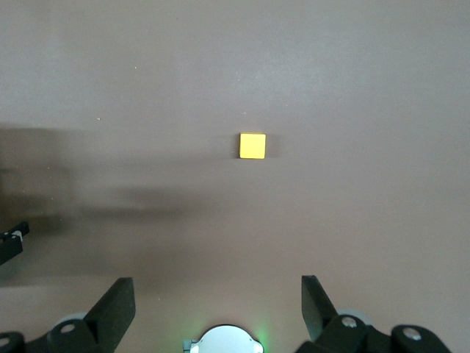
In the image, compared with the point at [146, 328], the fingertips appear higher.
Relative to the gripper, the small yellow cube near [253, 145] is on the right.
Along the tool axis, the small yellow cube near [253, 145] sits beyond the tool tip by 44.1 cm.
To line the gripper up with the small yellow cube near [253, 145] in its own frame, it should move 5.0 cm right and 7.5 cm up.
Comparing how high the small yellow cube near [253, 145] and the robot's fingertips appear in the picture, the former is higher.
